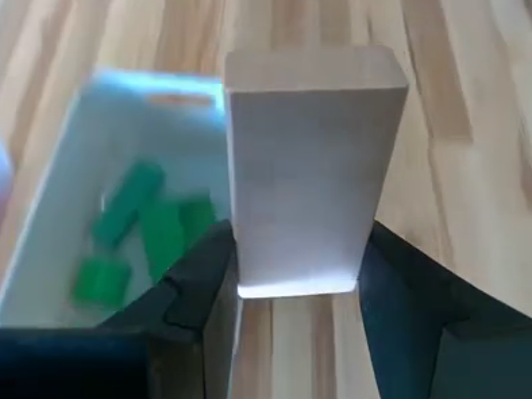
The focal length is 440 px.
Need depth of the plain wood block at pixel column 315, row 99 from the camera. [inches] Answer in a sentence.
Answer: The plain wood block at pixel column 315, row 99 sits 2.8 inches from the camera.
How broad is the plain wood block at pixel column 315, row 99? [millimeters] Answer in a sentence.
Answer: Edge to edge, the plain wood block at pixel column 315, row 99 spans 29 millimeters.
